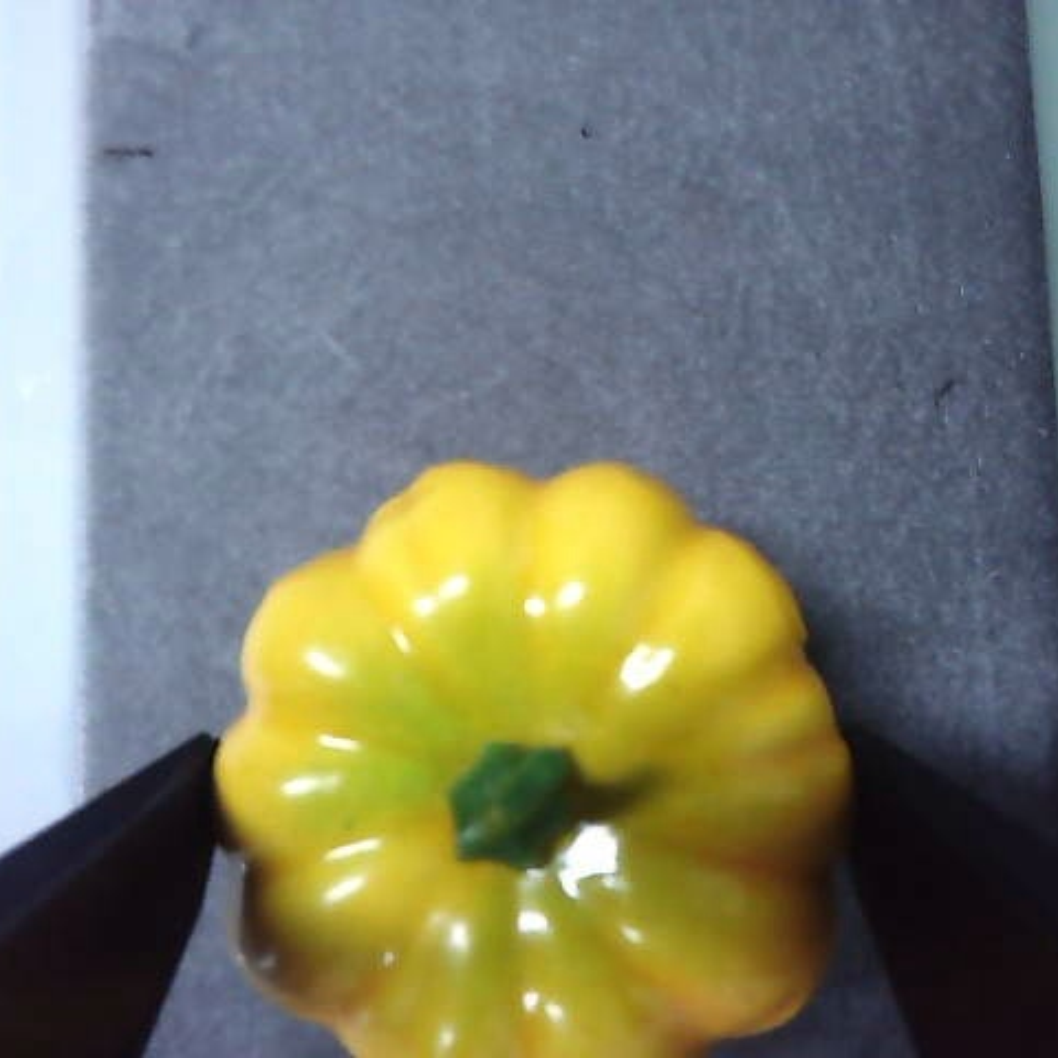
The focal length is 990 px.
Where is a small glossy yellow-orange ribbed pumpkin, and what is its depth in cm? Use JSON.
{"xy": [532, 750], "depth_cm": 9.9}
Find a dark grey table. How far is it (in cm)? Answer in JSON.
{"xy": [532, 267], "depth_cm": 16.5}
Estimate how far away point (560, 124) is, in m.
0.167
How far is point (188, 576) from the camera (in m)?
0.163
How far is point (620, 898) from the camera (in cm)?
9.7
